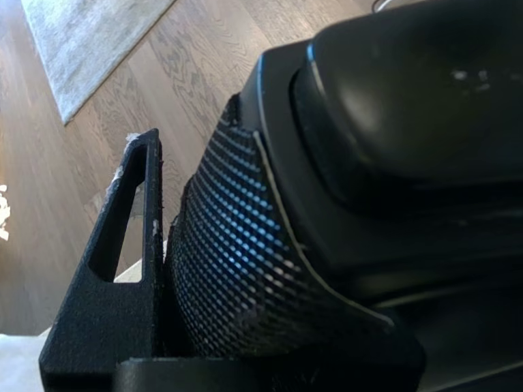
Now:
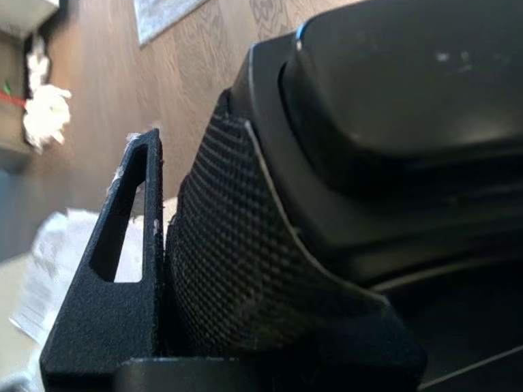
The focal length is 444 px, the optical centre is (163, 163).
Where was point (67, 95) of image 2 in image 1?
[3, 189]
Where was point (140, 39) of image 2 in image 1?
[62, 117]
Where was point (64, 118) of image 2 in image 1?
[5, 214]
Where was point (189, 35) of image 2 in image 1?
[108, 103]
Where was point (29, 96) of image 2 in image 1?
out of view
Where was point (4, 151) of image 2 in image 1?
out of view
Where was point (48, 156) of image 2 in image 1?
out of view
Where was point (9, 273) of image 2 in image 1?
out of view
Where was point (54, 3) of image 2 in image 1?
out of view
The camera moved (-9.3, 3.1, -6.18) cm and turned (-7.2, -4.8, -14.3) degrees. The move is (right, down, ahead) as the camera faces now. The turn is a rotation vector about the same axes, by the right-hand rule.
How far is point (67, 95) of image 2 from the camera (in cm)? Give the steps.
Same point in image 1: (3, 189)
Lens distortion: small
Without the rotation = (3, 189) rotated by (7.2, 4.8, 14.3) degrees = (48, 99)
Disparity in x = 48 - 67 = -19 px
Pixels from centre = 48 - 163 = -115 px
Depth = (focal length * move right - pixels from centre * move ahead) / disparity = (444 * (-9.3) - (-115) * (-6.18)) / (-19) = (-4129.2 - 710.7) / (-19) = -4839.9 / (-19) = 254.7 cm
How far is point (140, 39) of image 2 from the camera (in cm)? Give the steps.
Same point in image 1: (62, 117)
Lens distortion: small
Without the rotation = (62, 117) rotated by (7.2, 4.8, 14.3) degrees = (120, 42)
Disparity in x = 120 - 140 = -20 px
Pixels from centre = 120 - 163 = -43 px
Depth = (focal length * move right - pixels from centre * move ahead) / disparity = (444 * (-9.3) - (-43) * (-6.18)) / (-20) = (-4129.2 - 265.74) / (-20) = -4394.94 / (-20) = 219.7 cm
